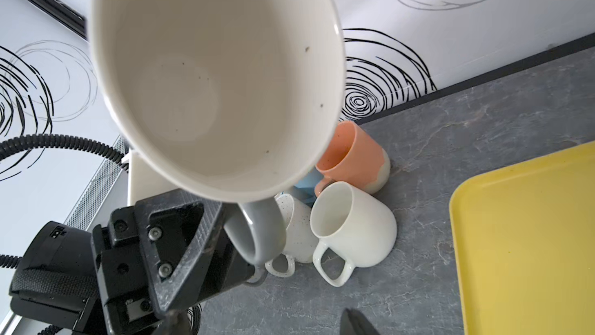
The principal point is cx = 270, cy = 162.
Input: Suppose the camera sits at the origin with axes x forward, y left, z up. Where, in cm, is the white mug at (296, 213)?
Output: 43.9, -5.1, -7.1
